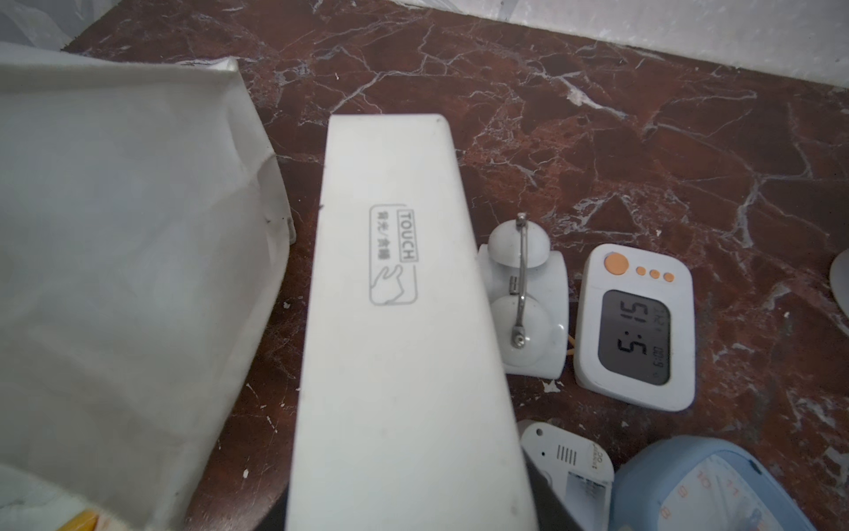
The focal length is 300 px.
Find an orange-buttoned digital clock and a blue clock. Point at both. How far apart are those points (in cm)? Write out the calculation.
Orange-buttoned digital clock: pixel (634, 326), depth ~ 20.1 cm
Blue clock: pixel (717, 487), depth ~ 17.0 cm
Difference across the image ~ 8.4 cm
Depth difference = 20.1 - 17.0 = 3.1 cm
Straight-line distance = sqrt(difference across the image**2 + depth difference**2) = sqrt(8.4**2 + 3.1**2) = 9.0 cm
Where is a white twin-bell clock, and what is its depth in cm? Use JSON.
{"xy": [524, 298], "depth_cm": 14.7}
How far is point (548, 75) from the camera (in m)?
0.348
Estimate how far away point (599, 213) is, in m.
0.275
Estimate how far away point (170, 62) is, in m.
0.388
